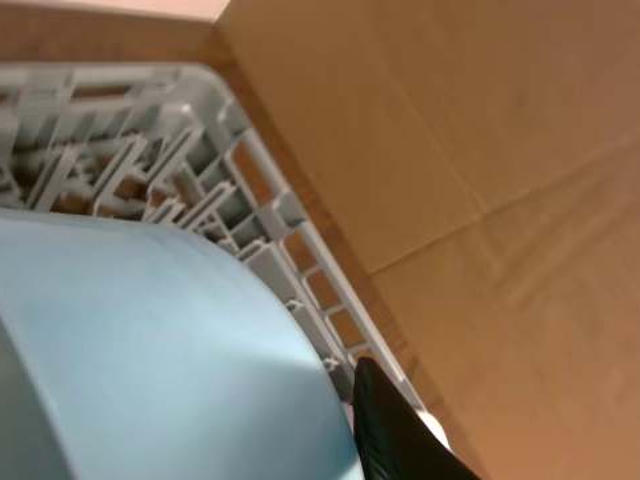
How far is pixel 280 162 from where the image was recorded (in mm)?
554

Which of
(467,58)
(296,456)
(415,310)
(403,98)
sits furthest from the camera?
(415,310)

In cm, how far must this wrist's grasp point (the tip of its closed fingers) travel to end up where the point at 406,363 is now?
49.5

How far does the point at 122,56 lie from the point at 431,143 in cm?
34.3

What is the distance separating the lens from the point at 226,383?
0.207ft

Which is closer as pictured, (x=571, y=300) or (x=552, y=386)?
(x=571, y=300)

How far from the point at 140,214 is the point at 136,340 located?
325mm

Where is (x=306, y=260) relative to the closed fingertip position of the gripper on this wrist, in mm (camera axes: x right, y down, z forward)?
(-6, -16, 294)

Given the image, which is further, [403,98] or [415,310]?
[415,310]

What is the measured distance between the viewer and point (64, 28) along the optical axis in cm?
40.5

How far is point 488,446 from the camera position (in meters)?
0.56

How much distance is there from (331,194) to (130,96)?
29.1 centimetres

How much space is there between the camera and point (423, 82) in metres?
0.46

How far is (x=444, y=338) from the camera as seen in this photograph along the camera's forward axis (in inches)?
21.57

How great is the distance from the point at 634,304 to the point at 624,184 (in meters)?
0.12

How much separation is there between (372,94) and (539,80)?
0.548ft

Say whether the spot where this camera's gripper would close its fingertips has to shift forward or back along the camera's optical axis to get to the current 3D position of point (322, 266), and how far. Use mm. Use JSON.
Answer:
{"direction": "forward", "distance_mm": 277}

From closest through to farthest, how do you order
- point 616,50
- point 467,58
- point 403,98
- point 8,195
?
1. point 8,195
2. point 616,50
3. point 467,58
4. point 403,98

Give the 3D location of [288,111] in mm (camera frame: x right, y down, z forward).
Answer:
(-42, -168, 561)

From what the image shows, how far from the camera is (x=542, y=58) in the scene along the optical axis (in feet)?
1.30

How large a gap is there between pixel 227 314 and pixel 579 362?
0.50 meters

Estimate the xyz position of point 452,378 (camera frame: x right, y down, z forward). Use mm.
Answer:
(166, 174, 559)

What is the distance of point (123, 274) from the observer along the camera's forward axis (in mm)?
65

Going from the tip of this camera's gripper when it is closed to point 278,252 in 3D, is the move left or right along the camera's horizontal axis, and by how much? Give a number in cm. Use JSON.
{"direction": "left", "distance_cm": 3.2}

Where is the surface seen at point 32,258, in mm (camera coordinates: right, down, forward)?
(-41, 3, 59)

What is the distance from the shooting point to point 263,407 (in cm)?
6.6

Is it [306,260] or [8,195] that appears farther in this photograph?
[306,260]
